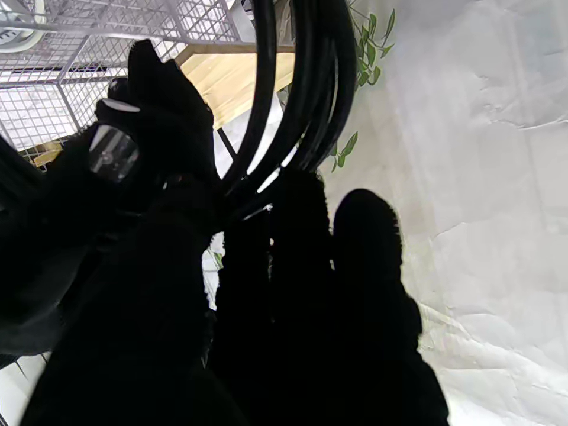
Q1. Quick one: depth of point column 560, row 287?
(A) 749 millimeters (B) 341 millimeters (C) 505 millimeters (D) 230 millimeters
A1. (C)

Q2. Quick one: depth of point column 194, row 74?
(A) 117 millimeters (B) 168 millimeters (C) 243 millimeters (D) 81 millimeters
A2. (C)

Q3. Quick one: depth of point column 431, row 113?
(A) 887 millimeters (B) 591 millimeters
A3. (B)

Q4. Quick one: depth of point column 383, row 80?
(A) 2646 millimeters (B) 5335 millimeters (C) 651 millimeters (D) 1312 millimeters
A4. (C)

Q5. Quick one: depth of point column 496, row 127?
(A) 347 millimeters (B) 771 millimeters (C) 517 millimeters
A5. (C)

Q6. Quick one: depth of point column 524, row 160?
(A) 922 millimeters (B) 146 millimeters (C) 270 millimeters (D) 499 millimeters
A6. (D)

